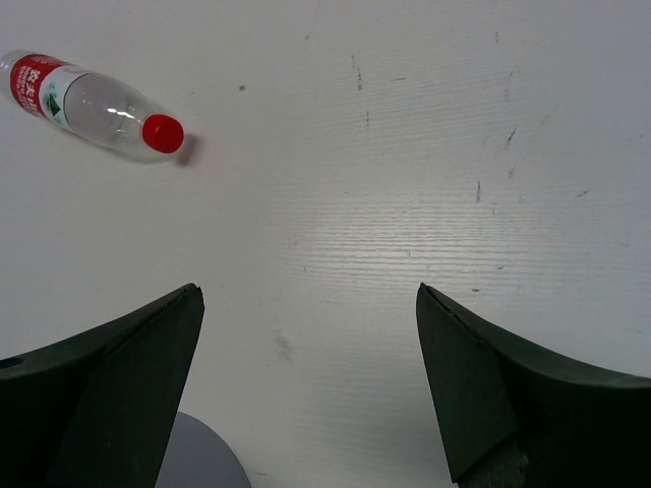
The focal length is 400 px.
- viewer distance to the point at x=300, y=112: 34.0 centimeters
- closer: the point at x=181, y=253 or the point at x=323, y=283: the point at x=323, y=283
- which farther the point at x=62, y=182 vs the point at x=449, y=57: the point at x=62, y=182
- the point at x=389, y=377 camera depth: 28.2 centimeters
